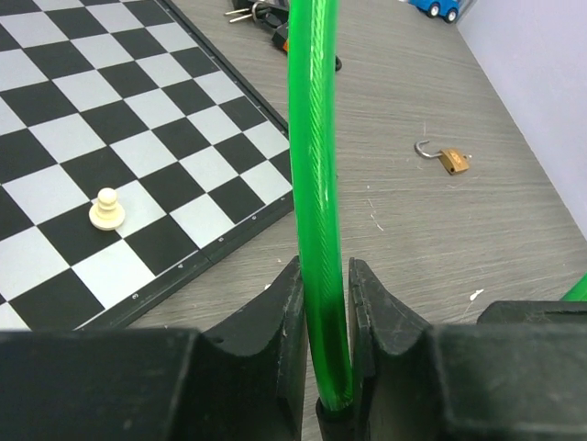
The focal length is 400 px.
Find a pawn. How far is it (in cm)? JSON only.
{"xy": [106, 211], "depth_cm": 25.9}
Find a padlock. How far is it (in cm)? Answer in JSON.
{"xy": [452, 158], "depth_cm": 51.5}
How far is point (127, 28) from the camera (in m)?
0.366
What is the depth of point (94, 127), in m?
0.300
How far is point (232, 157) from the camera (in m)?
0.346
